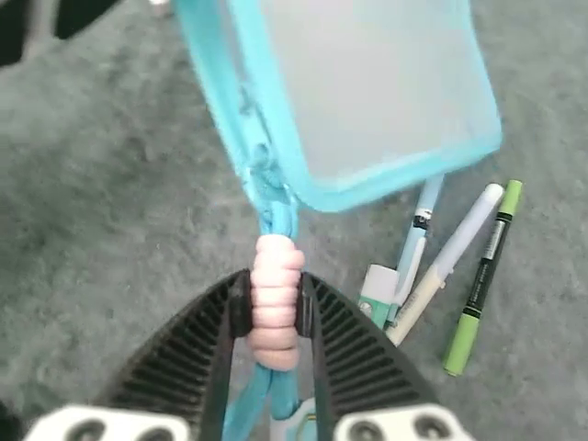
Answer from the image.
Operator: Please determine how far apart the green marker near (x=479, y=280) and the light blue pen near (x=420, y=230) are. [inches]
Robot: 2 inches
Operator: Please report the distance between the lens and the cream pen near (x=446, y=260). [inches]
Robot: 11 inches
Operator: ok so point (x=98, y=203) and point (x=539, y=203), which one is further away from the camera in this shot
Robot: point (x=539, y=203)
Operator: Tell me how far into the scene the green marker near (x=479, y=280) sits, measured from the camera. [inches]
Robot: 11 inches
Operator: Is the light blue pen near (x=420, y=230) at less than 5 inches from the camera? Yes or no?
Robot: no
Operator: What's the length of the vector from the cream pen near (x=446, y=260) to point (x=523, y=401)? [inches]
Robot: 4 inches
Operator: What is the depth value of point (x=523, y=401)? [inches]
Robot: 11 inches
